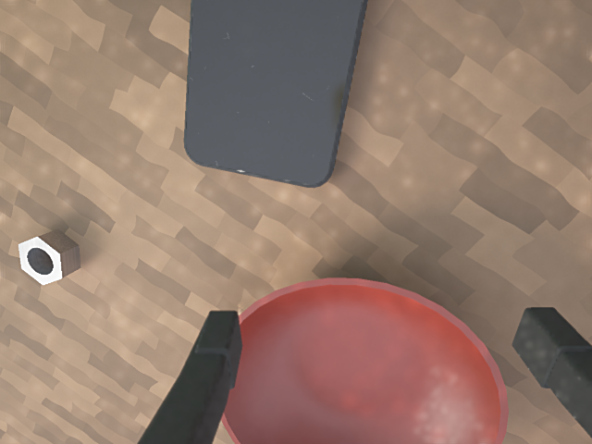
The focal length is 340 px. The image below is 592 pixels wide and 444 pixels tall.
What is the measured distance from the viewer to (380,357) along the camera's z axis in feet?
0.573

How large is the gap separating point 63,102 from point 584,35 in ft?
0.743

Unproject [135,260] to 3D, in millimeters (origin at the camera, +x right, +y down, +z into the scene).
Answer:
(-90, 22, 190)

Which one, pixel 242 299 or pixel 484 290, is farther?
pixel 242 299

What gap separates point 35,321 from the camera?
21.9 centimetres

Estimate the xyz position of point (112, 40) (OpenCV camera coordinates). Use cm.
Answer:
(-8.4, -8.4, 15.5)

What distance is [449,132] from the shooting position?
14.1 cm

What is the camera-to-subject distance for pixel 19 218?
0.196 metres

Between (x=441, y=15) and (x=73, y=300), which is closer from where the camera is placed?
(x=441, y=15)

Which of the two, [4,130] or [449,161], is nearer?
[449,161]

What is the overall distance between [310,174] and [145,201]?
0.091m

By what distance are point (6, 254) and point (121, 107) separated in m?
0.127

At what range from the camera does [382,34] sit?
0.135 meters

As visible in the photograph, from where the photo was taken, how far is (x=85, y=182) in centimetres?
18.1

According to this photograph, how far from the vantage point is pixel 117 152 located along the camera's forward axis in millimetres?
172

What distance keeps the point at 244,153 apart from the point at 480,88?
0.100 metres

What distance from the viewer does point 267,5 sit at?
13.1 centimetres
